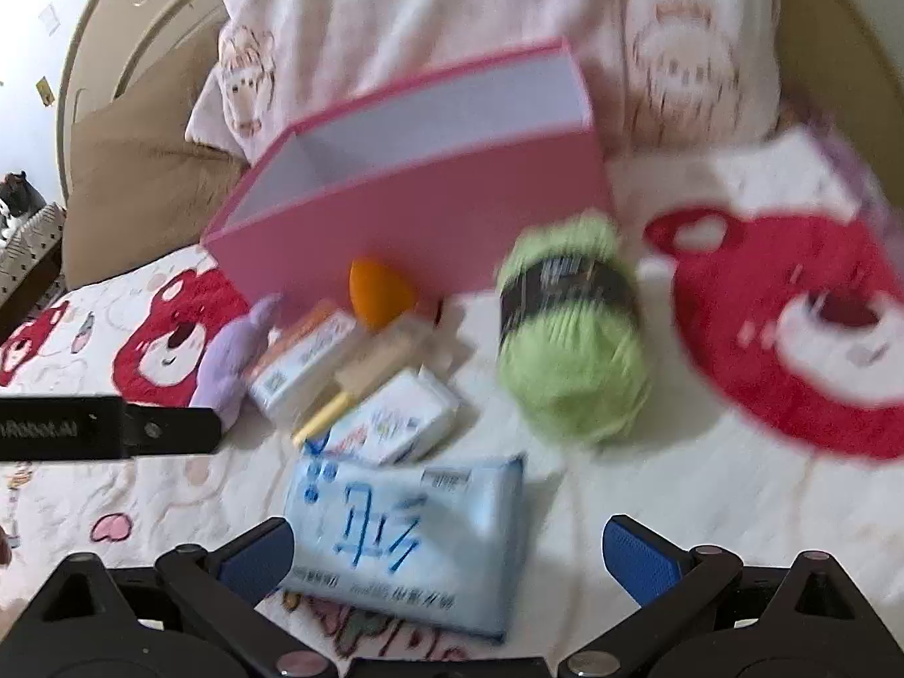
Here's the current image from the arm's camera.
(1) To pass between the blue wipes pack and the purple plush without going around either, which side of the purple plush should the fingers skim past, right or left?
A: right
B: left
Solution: A
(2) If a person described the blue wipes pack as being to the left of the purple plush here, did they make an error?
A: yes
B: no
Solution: A
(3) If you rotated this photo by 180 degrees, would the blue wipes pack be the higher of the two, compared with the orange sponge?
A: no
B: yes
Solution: B
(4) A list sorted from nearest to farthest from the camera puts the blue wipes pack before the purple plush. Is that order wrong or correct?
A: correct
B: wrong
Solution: A
